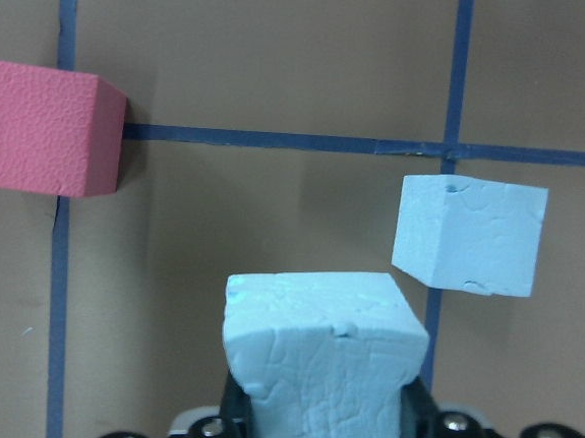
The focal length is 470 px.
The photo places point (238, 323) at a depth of 5 in.
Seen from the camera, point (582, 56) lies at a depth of 13 in.
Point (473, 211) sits 10 in from the camera.
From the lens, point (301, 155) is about 12 in away.
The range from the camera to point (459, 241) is 10 in.
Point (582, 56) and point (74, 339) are 15 in apart.
